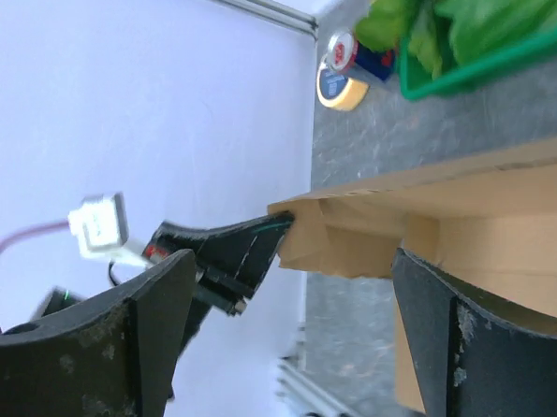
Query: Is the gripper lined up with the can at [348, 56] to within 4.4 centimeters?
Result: nope
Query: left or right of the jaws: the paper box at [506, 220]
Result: right
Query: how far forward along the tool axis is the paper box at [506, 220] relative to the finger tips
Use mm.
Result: approx. 156 millimeters
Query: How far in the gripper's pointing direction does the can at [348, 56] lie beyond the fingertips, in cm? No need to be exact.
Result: approx. 33 centimeters
